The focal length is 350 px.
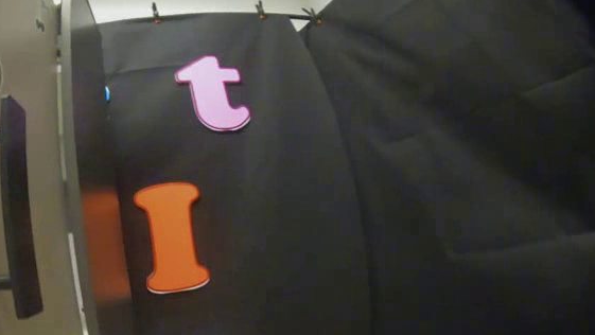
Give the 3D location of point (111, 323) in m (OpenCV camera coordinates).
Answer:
(-0.227, 0.229, 0.342)

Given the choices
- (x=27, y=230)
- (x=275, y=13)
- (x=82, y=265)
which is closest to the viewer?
(x=27, y=230)

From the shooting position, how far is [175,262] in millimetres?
750

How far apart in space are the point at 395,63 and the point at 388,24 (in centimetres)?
14.0

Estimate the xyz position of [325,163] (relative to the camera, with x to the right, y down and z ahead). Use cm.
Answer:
(8.1, -1.4, 98.2)

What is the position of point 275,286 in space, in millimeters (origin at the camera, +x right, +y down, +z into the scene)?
(-44, 345, 834)

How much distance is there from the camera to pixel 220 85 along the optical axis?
946mm

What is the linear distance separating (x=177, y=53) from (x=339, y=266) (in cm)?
84.4

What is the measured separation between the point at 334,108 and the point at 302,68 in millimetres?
172

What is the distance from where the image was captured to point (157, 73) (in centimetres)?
89.9

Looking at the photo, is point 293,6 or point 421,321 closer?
point 421,321

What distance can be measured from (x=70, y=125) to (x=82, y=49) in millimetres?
219

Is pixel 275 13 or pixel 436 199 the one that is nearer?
pixel 436 199

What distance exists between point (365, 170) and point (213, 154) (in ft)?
1.44

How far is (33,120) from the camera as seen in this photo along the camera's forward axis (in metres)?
0.27

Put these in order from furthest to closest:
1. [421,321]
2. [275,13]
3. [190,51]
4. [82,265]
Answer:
[275,13], [190,51], [421,321], [82,265]

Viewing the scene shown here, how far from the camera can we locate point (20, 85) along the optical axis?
0.24m

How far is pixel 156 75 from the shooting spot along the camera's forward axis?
89.5 centimetres

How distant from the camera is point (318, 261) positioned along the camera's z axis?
2.942 ft

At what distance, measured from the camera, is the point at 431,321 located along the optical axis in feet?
2.58

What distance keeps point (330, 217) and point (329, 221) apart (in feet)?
0.04

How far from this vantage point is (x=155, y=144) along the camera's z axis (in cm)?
82.5
